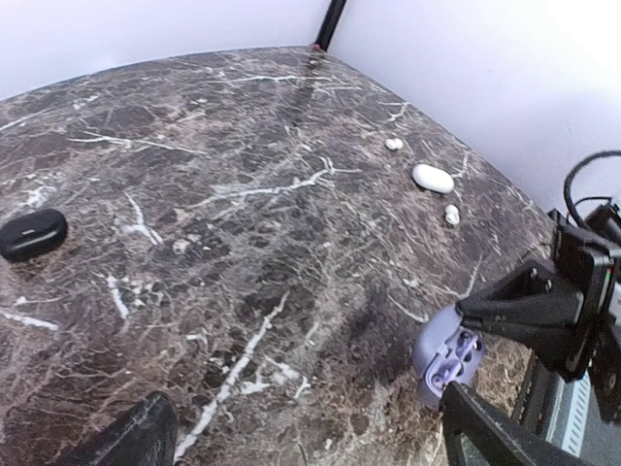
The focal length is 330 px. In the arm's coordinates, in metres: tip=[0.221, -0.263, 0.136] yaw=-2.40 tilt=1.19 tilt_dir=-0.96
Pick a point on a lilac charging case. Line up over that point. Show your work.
Lilac charging case: at (447, 353)
Going straight down, the gripper lands at: (246, 449)
Gap right in the picture: about 0.110 m
Gap up in the picture: about 0.050 m
Picture right, in the arm's axes = (cos(yaw), sin(yaw)) = (cos(-2.40), sin(-2.40)) = (-0.737, -0.675)
Picture up, in the arm's axes = (-sin(yaw), cos(yaw)) = (0.675, -0.737)
Move = gap right * picture right + gap up * picture up = 0.110 * (-0.737, -0.675) + 0.050 * (0.675, -0.737) = (-0.047, -0.111) m
New position = tip + move = (0.221, -0.263) + (-0.047, -0.111) = (0.174, -0.374) m
Distance to move = sqrt((-0.047)^2 + (-0.111)^2) = 0.121 m
Lined up before moving (within 0.02 m)? 0.121 >= 0.02, so no
